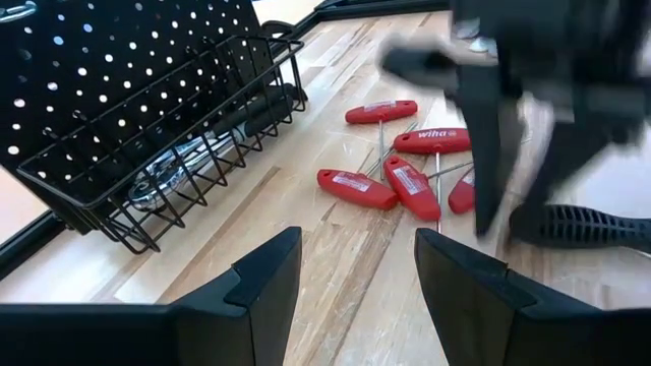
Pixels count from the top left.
Work out how far pixel (331,130) is from the camera's viewpoint.
=> The estimated depth of pixel (331,130) from the camera is 14.6 in.
Now determine: pixel (104,292) or pixel (551,97), which is farther from the camera?
=> Comparing pixel (551,97) and pixel (104,292), the more distant object is pixel (104,292).
From the camera's point of view, is pixel (497,49) or pixel (59,179) farther away?
=> In this photo, of pixel (59,179) and pixel (497,49), the more distant one is pixel (59,179).
Find the real distance, not the image one, between pixel (331,130) and pixel (104,292).
=> The Euclidean distance from pixel (331,130) to pixel (104,292) measures 10.3 in.
how far pixel (154,112) from pixel (339,208)
=> Pixel (339,208) lies at a distance from pixel (154,112) of about 8.4 in.
Q: distance between pixel (551,97) and pixel (497,49)?
=> Taking depth into account, pixel (551,97) and pixel (497,49) are 1.3 in apart.
Find the depth of pixel (339,208).
=> Pixel (339,208) appears at a camera distance of 11.0 in.
How far is pixel (154,112) from me, looking through this camera?
=> The camera's distance to pixel (154,112) comes out to 13.0 in.
